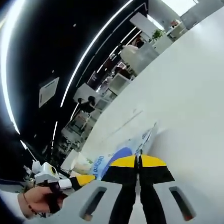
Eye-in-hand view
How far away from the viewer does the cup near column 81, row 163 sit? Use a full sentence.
The depth of the cup near column 81, row 163 is 0.26 meters.
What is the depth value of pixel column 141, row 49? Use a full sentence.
In this image, the depth of pixel column 141, row 49 is roughly 1.23 meters.
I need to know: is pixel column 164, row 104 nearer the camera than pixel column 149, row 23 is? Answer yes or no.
Yes
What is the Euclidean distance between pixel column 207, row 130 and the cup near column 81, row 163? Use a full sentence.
The direct distance between pixel column 207, row 130 and the cup near column 81, row 163 works out to 0.29 meters.
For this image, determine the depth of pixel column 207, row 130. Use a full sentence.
The range from the camera to pixel column 207, row 130 is 0.09 meters.
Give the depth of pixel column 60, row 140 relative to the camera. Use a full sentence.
Pixel column 60, row 140 lies at roughly 5.14 meters from the camera.
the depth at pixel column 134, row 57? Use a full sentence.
The range from the camera to pixel column 134, row 57 is 1.33 meters.
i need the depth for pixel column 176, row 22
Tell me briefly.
Pixel column 176, row 22 is at a depth of 1.81 meters.
